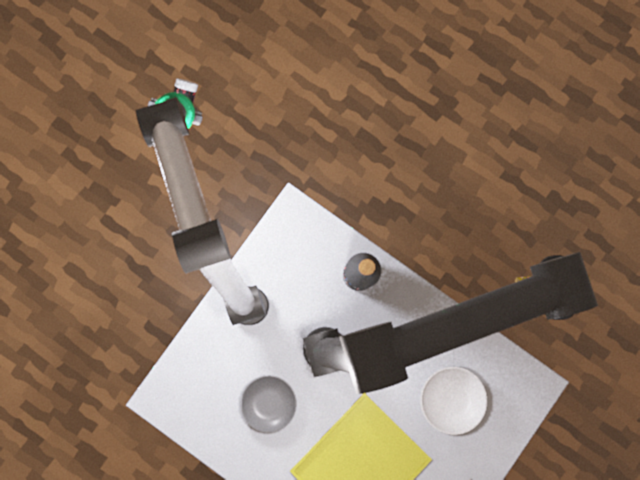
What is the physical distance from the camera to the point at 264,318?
1.714m

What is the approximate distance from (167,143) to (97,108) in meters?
1.498

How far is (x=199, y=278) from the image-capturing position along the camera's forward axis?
258.5cm

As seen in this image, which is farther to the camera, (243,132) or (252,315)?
(243,132)

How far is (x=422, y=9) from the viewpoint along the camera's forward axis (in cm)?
268.2

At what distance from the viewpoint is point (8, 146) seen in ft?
8.626

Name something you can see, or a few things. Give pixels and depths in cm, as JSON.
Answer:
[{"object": "bottle", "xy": [362, 271], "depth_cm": 143.9}, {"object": "bowl", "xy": [453, 400], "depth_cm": 170.7}]

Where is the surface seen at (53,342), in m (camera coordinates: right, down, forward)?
(-0.920, 0.354, 2.562)

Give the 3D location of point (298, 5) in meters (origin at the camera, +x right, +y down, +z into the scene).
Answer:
(-0.078, -0.847, 2.683)

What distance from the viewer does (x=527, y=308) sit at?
1084 millimetres

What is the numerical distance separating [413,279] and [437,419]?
0.324 metres

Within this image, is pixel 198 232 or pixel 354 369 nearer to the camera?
pixel 354 369

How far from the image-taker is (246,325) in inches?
66.77

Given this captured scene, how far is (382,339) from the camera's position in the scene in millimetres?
1031

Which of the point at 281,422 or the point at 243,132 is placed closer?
the point at 281,422

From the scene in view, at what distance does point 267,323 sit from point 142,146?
3.809 feet

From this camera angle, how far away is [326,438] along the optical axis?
66.90 inches

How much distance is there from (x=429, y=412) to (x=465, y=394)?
0.311 ft
